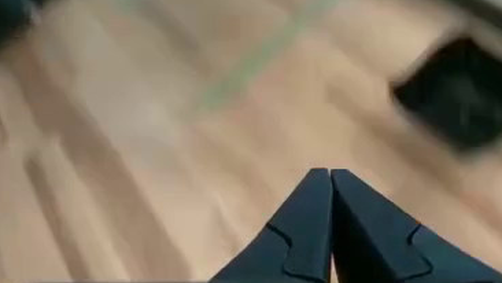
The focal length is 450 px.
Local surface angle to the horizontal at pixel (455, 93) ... 10°
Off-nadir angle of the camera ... 34°
